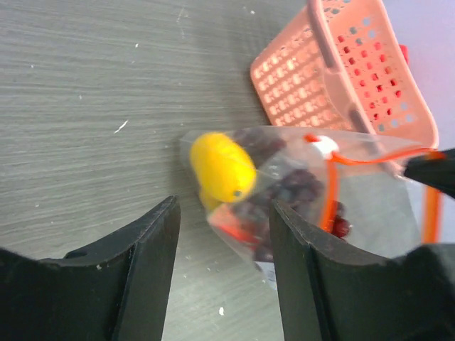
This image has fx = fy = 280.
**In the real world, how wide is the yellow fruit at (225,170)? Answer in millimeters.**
63 millimeters or so.

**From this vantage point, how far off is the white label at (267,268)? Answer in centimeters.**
I'd say 27.0 centimeters.

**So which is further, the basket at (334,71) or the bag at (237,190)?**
The more distant is the basket.

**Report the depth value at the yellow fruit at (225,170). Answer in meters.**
It's roughly 0.291 meters from the lens.

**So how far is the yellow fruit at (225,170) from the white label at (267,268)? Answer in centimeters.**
About 10.6 centimeters, straight-line.

